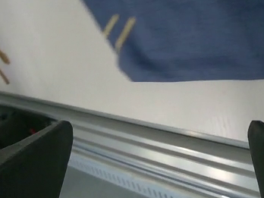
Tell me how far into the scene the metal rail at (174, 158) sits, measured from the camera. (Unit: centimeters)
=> Depth: 38.7cm.
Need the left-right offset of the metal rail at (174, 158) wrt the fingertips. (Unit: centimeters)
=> Best guess: 1.5cm right.
